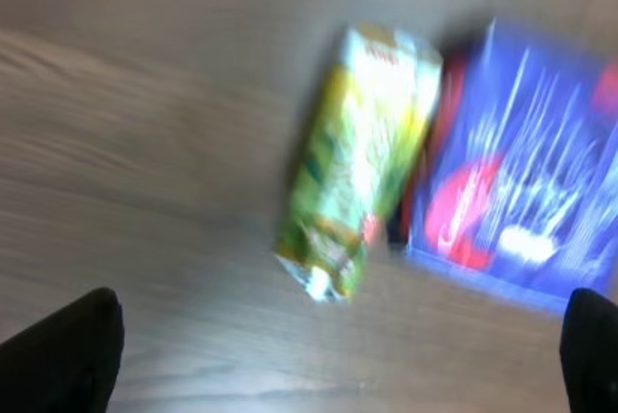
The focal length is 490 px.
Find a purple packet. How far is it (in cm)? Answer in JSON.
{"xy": [530, 194], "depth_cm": 23.3}
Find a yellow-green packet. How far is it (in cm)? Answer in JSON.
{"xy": [380, 96], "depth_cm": 23.9}
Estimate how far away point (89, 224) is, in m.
0.276
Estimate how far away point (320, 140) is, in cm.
24.9
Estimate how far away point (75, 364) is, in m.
0.080
